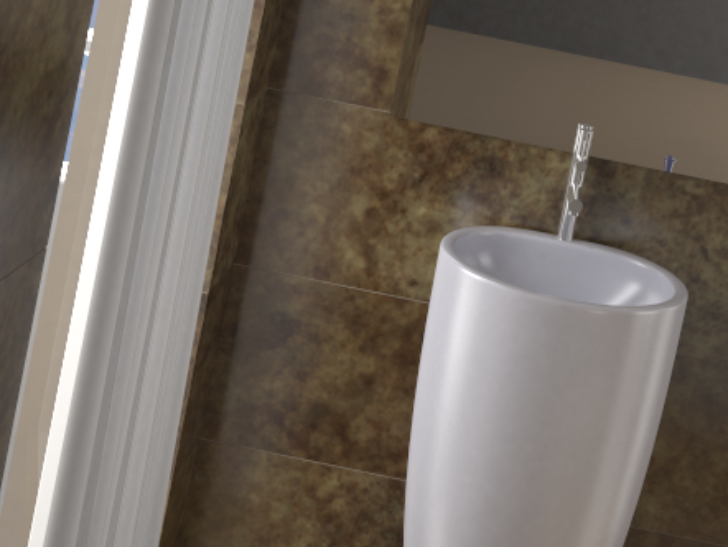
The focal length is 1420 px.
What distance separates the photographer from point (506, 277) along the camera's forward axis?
2821mm

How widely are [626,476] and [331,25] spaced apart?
3.29 feet

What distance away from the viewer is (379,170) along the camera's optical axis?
114 inches

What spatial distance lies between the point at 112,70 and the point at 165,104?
2.57 ft

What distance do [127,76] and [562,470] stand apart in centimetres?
103

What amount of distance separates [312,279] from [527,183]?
471 mm

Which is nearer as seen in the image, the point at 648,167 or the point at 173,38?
the point at 173,38

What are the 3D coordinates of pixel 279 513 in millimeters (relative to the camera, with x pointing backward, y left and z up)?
(-3098, 159, -455)

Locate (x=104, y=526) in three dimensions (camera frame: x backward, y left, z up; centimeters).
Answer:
(-214, 34, -32)

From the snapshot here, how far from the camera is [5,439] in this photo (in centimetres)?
177

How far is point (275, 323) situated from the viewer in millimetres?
2996

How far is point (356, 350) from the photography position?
299 centimetres

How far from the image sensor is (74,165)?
2706 millimetres

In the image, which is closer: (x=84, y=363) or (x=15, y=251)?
(x=15, y=251)

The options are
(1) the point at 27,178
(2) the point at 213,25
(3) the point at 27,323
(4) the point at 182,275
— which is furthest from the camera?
(4) the point at 182,275

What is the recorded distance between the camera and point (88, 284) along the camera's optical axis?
108 inches

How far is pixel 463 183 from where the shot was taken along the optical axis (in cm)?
287

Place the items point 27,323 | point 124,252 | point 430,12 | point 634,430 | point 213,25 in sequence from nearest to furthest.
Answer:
point 27,323 < point 124,252 < point 213,25 < point 634,430 < point 430,12

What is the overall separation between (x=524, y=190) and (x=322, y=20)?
523 mm

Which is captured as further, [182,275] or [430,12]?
[430,12]

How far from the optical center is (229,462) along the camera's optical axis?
308 centimetres

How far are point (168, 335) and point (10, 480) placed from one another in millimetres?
739

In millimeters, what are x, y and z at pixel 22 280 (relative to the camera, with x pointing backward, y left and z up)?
(-1670, 371, 0)
